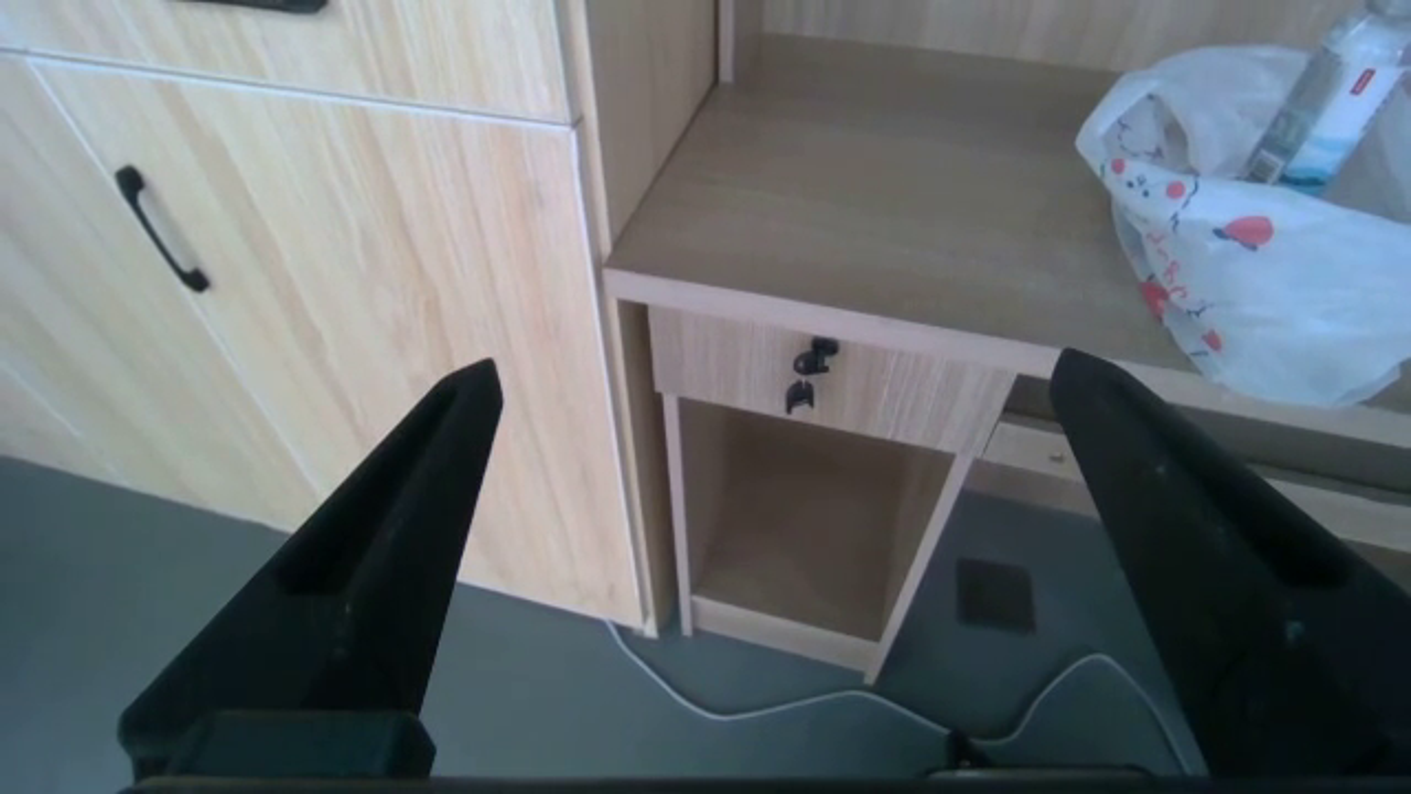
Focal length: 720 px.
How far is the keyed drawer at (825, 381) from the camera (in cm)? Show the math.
True size ≈ 26.8 cm
Edge pixels: (652, 349), (997, 414)
Apparent size = sqrt((997 - 652)^2 + (414 - 349)^2) = 351 px
Distance = focal length * true size / apparent size = 720 * 26.8 / 351 = 55.0 cm
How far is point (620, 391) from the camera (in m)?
0.612
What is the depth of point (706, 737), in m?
0.909
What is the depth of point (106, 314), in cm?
70.6
